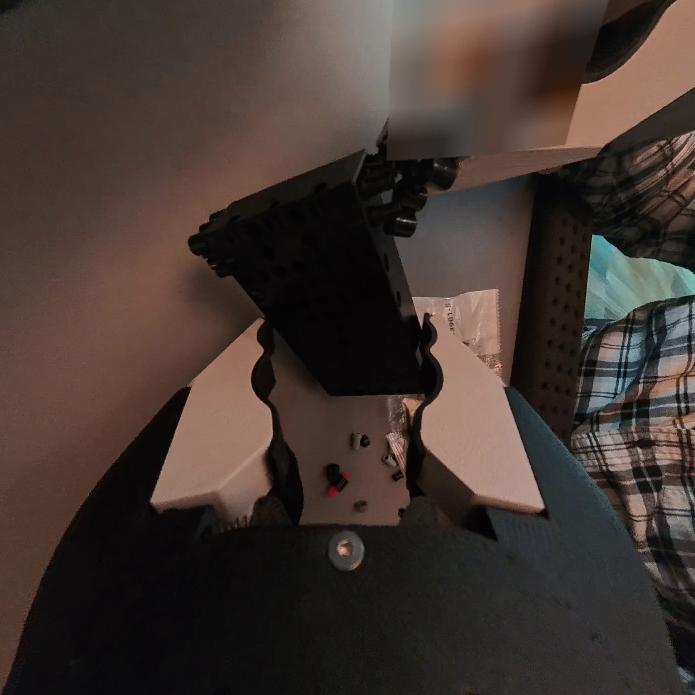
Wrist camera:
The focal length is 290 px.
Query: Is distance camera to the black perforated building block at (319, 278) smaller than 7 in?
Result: yes
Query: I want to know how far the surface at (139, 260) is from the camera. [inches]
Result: 5.0
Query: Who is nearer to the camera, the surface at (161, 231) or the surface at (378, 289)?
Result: surface at (378, 289)
